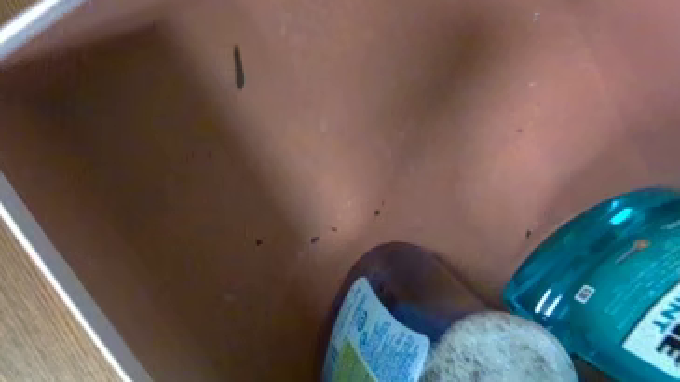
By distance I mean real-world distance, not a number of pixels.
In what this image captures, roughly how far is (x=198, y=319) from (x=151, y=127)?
0.253ft

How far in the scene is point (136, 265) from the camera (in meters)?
0.225

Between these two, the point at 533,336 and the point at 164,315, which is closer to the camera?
the point at 533,336

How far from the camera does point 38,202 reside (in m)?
0.154

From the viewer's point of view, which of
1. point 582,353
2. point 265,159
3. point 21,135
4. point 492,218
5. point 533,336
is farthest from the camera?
point 492,218

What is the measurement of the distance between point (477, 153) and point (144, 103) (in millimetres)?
131

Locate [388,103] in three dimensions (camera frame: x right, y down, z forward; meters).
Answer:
(0.018, -0.033, 0.240)

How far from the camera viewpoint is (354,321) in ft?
0.683

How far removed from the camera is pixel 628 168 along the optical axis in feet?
0.862

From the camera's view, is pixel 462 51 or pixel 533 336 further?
pixel 462 51

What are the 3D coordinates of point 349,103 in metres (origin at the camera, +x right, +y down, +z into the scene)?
(0.003, -0.033, 0.237)

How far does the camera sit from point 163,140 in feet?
0.731

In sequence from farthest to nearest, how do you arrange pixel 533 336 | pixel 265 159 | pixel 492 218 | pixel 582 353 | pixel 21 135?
pixel 492 218 → pixel 265 159 → pixel 582 353 → pixel 21 135 → pixel 533 336

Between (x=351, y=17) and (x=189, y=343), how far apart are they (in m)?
0.141

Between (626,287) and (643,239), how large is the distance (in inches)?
1.02

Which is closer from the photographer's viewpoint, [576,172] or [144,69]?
[144,69]

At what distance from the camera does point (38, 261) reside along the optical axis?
0.138 meters

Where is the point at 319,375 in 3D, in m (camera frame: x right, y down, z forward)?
(-0.009, 0.076, 0.247)

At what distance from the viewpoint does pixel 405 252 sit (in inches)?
9.53

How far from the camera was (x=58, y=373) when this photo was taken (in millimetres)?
226

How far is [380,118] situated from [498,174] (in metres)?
0.054

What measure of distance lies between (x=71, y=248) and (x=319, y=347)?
12.0cm

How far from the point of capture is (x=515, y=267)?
0.850 ft
